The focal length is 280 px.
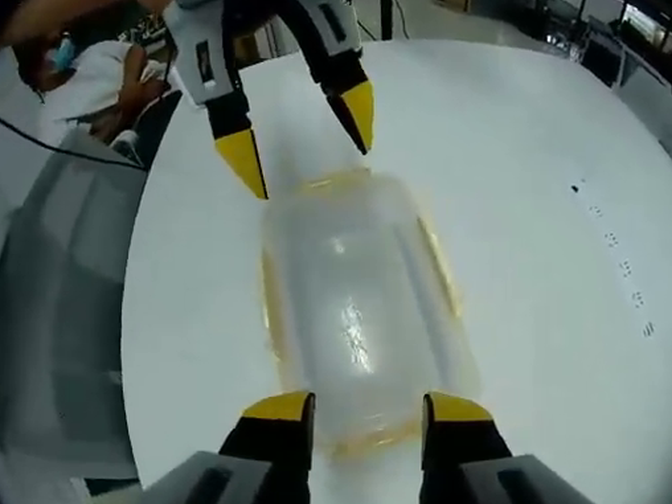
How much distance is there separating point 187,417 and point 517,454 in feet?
0.96

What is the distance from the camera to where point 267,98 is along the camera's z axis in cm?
40.8

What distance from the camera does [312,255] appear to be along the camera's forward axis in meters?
0.26

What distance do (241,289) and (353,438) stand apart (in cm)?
16.5

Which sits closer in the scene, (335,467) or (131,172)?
(335,467)

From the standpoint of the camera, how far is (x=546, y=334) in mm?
190

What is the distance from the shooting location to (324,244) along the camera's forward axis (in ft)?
0.86

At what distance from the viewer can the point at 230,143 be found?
13.8cm

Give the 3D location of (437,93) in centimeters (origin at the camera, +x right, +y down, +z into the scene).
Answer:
(15.3, -25.3, 36.7)

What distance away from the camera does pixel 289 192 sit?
0.30 m

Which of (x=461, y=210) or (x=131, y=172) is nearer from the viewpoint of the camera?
(x=461, y=210)

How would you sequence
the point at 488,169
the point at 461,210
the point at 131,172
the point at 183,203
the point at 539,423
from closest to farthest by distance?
the point at 539,423
the point at 461,210
the point at 488,169
the point at 183,203
the point at 131,172

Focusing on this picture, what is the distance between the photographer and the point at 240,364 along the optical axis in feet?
0.72

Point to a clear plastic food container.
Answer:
(359, 303)

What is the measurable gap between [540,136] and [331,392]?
16.94 inches

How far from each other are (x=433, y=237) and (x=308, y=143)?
0.20 metres

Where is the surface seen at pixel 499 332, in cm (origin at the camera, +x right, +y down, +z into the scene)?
(13.8, 6.9, 20.1)

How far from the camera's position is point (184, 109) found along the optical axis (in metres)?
0.45
